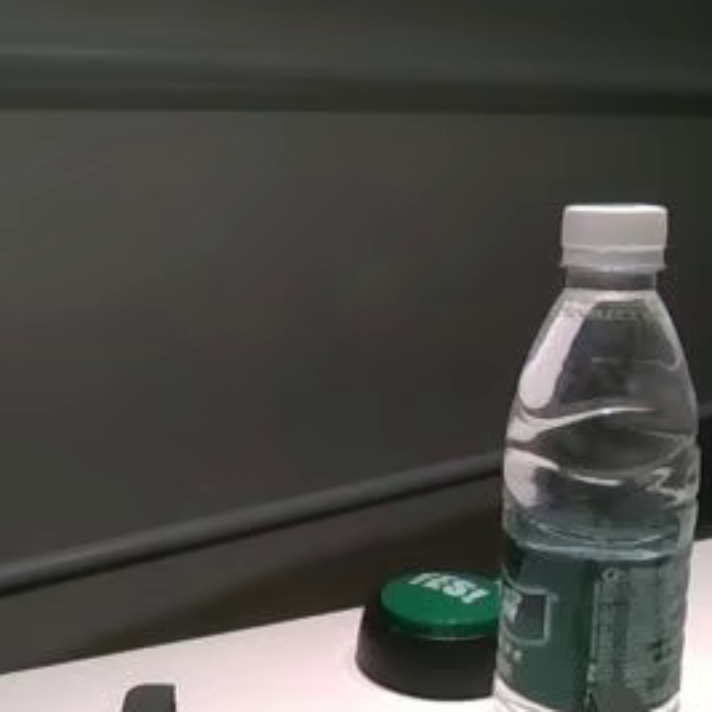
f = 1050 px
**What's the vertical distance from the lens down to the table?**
The camera is at 0.233 m.

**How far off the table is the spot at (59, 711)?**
Its height is 0.000 m.

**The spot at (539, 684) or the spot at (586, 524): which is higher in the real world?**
It's the spot at (586, 524).

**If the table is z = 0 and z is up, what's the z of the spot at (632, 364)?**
It's 0.169 m up.

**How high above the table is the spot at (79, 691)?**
Its height is 0.000 m.

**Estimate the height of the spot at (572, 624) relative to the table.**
It's 0.088 m up.

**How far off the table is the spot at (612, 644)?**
It's 0.082 m up.

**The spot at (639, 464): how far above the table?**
Its height is 0.140 m.

